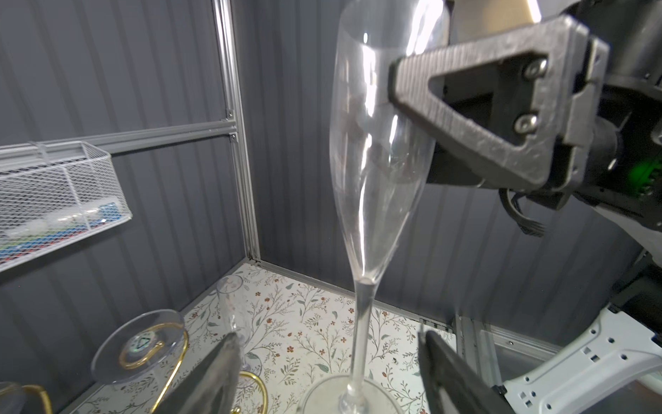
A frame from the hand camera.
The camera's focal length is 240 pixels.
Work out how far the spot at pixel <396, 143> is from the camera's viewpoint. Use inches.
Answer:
4.0 in
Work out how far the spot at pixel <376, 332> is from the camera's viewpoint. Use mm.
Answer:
628 mm
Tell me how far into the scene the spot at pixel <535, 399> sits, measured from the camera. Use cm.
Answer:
33.6 cm
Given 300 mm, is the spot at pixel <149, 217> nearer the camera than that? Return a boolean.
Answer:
false
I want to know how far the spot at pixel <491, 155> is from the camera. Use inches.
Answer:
3.8 in
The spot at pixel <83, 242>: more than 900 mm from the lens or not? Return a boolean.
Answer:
false
